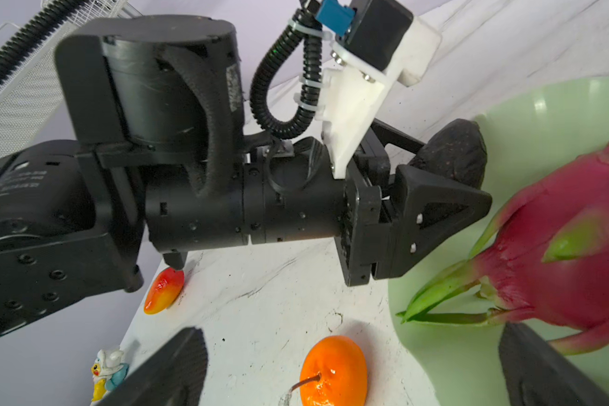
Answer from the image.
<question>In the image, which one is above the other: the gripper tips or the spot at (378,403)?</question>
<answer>the gripper tips</answer>
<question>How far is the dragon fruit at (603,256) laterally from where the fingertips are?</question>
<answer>123 mm to the right</answer>
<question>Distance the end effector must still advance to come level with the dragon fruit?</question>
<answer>roughly 52 mm</answer>
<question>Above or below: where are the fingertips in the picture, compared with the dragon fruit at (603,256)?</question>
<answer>below</answer>
